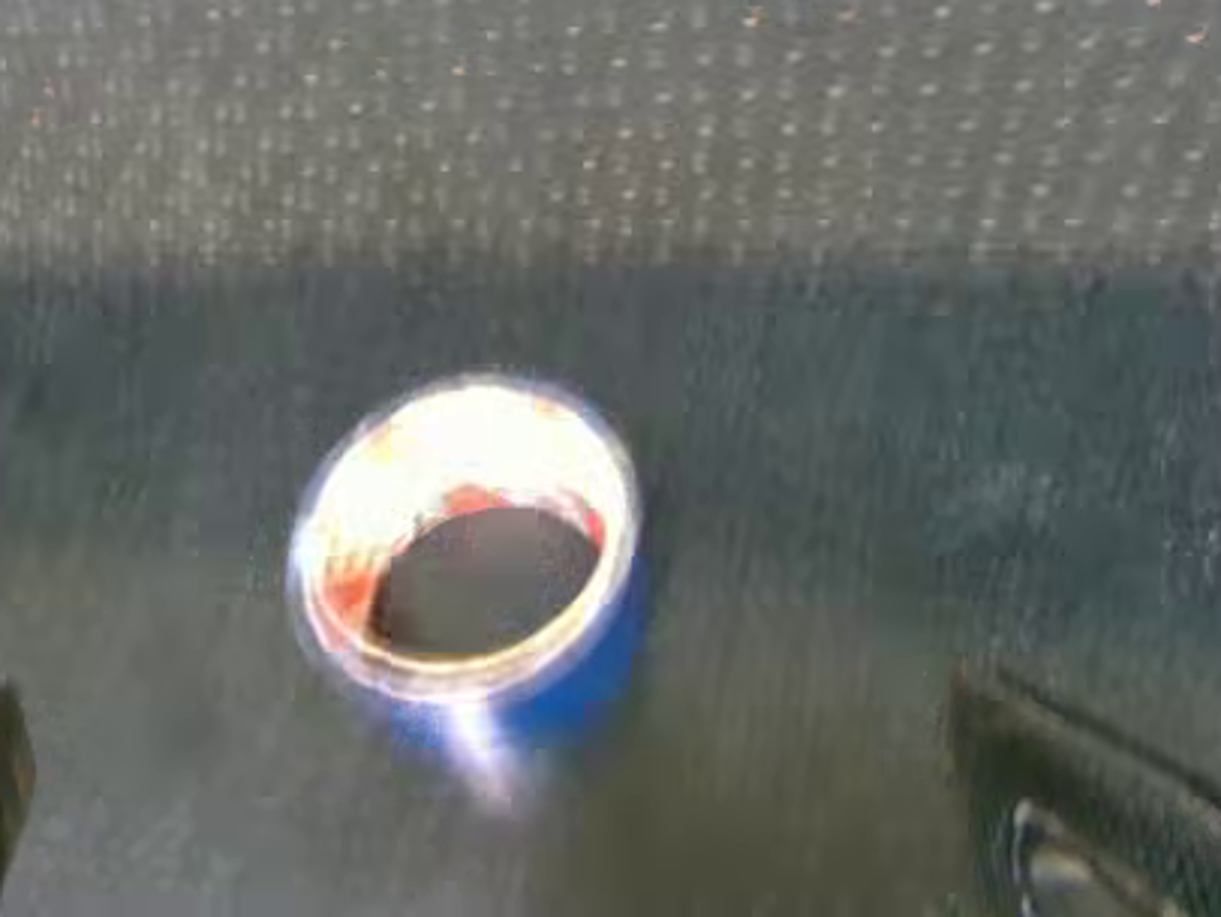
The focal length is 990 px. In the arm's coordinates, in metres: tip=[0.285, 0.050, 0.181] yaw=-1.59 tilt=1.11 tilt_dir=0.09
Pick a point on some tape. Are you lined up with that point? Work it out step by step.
Tape: pixel (473, 572)
Where the gripper would land, going straight down: (630, 908)
Gap right in the picture ≈ -0.042 m
Gap up in the picture ≈ 0.091 m
Picture right, in the arm's axes = (cos(yaw), sin(yaw)) = (cos(-1.59), sin(-1.59)) = (-0.019, -1.000)
Picture up, in the arm's axes = (-sin(yaw), cos(yaw)) = (1.000, -0.019)
Move = gap right × picture right + gap up × picture up = -0.042 × (-0.019, -1.000) + 0.091 × (1.000, -0.019) = (0.092, 0.040) m
Goal = tip + move = (0.285, 0.050) + (0.092, 0.040) = (0.377, 0.090) m
Length of the move = √(0.092² + 0.040²) = 0.100 m
Lined up (within 0.02 m)? 0.100 ≥ 0.02, so no
